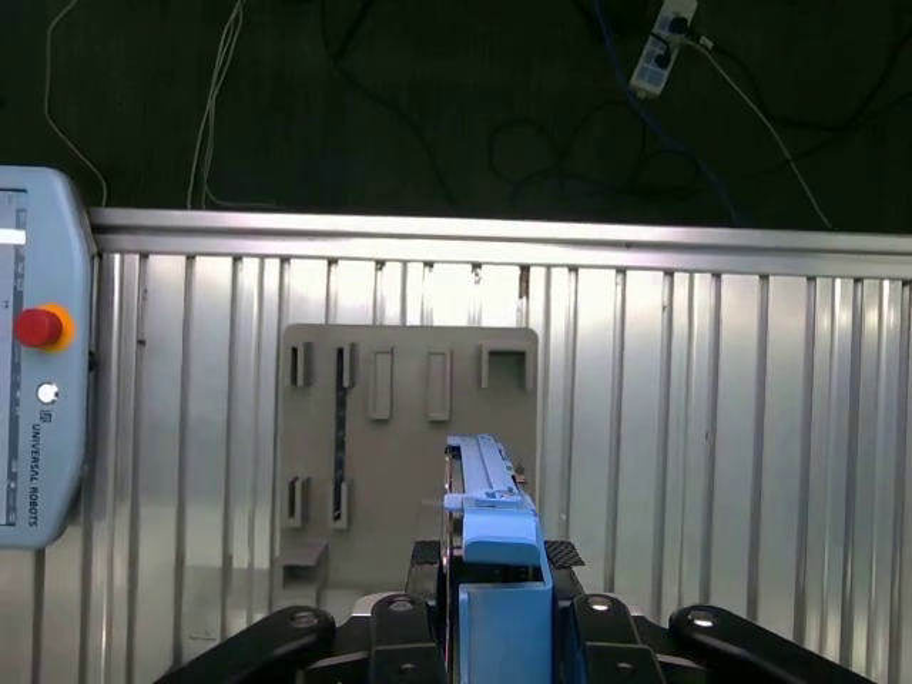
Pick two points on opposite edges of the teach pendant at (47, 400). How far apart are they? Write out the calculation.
Actual size ≈ 29.3 cm
Edge pixels: (47, 168), (47, 546)
Apparent size = 546 - 168 = 378 px
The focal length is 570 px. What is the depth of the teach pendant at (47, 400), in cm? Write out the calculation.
Depth = focal length * actual size / apparent size = 570 * 29.3 / 378 = 44.2 cm
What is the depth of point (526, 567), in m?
0.133
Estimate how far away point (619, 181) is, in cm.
130.3
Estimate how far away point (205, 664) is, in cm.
9.3
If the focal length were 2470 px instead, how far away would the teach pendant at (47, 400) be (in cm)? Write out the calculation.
Depth = focal length * actual size / apparent size = 2470 * 29.3 / 378 = 191.5 cm
